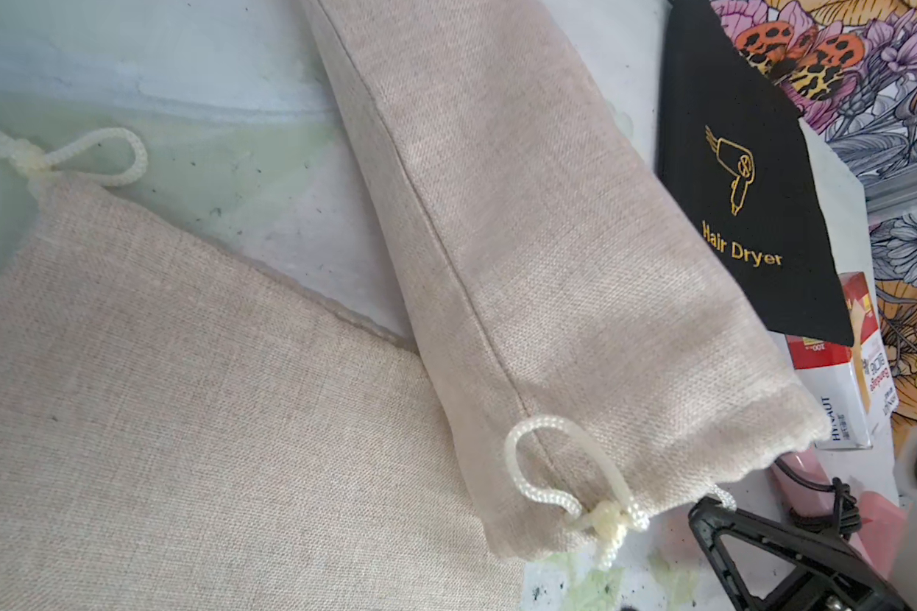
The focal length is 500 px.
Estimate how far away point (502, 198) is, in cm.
16.5
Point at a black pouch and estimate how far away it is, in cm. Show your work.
Pixel: (734, 157)
Edge pixels: (663, 53), (846, 309)
Size in pixels = √((846 − 663)² + (309 − 53)²) = 315 px
Real size ≈ 24.8 cm
Distance from the camera = focal length × real size ÷ size in pixels = 500 × 24.8 ÷ 315 = 39.4 cm
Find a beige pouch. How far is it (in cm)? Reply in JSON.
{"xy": [576, 307], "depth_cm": 15.0}
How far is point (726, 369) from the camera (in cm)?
13.3
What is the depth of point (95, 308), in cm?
15.0
